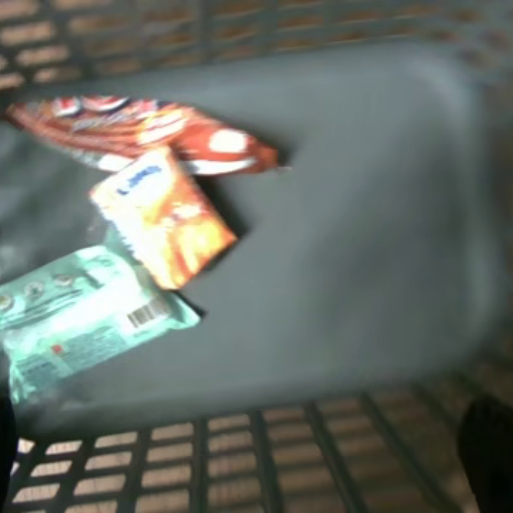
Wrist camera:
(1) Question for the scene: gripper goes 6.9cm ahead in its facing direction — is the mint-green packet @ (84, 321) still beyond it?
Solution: yep
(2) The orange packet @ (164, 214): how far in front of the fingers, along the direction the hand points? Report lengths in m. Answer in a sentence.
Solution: Projected onto the approach axis, the distance from the fingertips to the orange packet @ (164, 214) comes to 0.178m.
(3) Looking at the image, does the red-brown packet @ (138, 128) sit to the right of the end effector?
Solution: nope
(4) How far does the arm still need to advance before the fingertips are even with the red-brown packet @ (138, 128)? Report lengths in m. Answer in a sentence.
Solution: The red-brown packet @ (138, 128) lies ahead of the gripper tips, along the gripper axis, by 0.231m.
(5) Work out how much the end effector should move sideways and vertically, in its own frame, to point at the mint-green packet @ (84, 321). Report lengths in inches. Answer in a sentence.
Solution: Aligning the claw with the mint-green packet @ (84, 321) in the gripper frame takes 3.6in left and 3.4in down.
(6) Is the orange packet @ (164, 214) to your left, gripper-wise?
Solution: yep
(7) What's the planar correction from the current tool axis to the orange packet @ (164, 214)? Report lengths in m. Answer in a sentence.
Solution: To center the orange packet @ (164, 214) on the tool axis, the gripper moves 0.040m left and 0.022m down.
